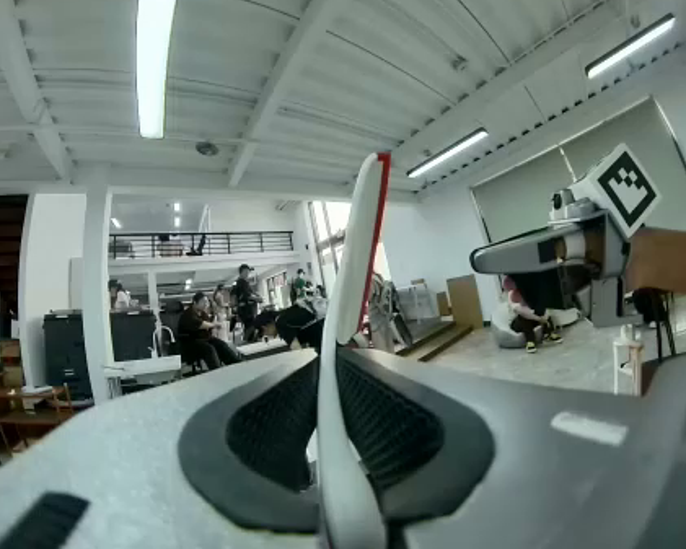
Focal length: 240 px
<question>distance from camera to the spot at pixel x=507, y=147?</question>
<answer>around 11.1 ft</answer>
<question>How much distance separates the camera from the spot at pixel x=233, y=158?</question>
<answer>around 7.8 ft</answer>
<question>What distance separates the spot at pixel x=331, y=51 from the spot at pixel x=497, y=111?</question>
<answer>around 7.8 ft</answer>
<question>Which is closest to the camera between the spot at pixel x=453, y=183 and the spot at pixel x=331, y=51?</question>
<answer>the spot at pixel x=331, y=51</answer>
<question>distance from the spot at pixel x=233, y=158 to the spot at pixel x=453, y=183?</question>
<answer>around 12.9 ft</answer>
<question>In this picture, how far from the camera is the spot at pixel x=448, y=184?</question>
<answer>around 14.5 ft</answer>
